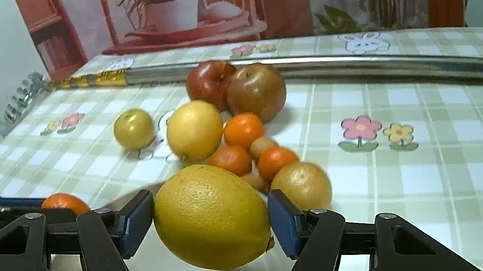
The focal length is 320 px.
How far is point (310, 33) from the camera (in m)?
0.70
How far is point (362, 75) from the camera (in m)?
0.35
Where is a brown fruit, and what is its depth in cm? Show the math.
Position in the image: (257, 88)
Edges: (229, 84), (285, 98)
Size in pixels = √((285 - 229)² + (98 - 84)²) = 58 px
Actual size ≈ 6.0 cm
Distance = focal length × actual size / size in pixels = 320 × 6.0 / 58 = 33.1 cm
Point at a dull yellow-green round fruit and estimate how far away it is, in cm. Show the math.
Position in the image: (195, 125)
Edges: (167, 140), (222, 122)
Size in pixels = √((222 - 167)² + (140 - 122)²) = 58 px
Actual size ≈ 5.5 cm
Distance = focal length × actual size / size in pixels = 320 × 5.5 / 58 = 30.3 cm
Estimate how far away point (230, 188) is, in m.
0.13
